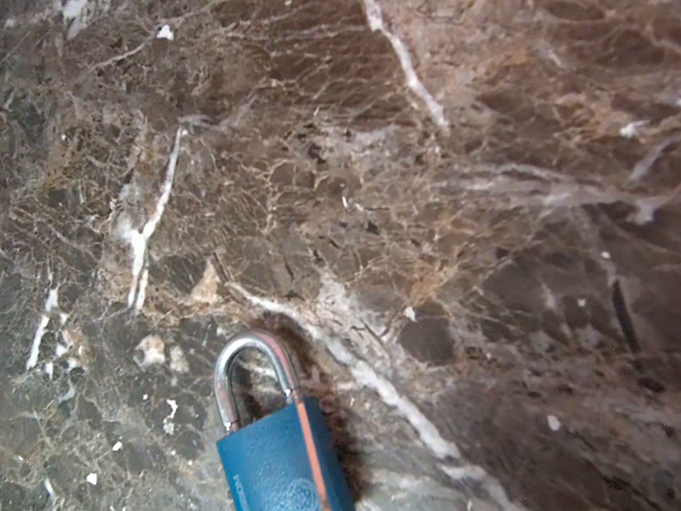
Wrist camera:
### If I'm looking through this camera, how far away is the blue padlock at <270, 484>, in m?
0.129 m

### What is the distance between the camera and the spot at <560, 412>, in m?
0.113 m

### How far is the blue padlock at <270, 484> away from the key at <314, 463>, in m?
0.016 m

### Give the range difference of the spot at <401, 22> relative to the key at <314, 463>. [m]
0.023 m

